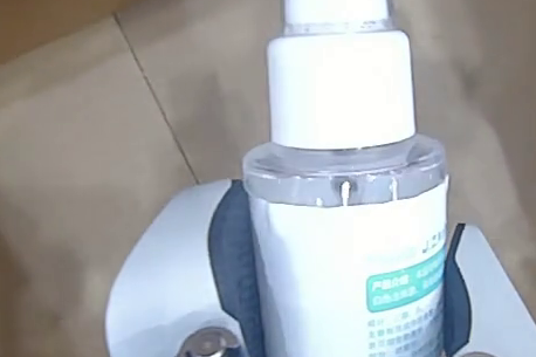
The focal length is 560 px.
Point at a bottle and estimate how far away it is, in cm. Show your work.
Position in the image: (349, 190)
Edge pixels: (253, 222), (446, 199)
Span in the image = √((446 − 253)² + (222 − 199)²) = 194 px
Real span ≈ 3.6 cm
Depth = focal length × real span ÷ span in the image = 560 × 3.6 ÷ 194 = 10.4 cm
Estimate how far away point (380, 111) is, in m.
0.100
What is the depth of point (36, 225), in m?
0.228
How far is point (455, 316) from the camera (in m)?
0.112
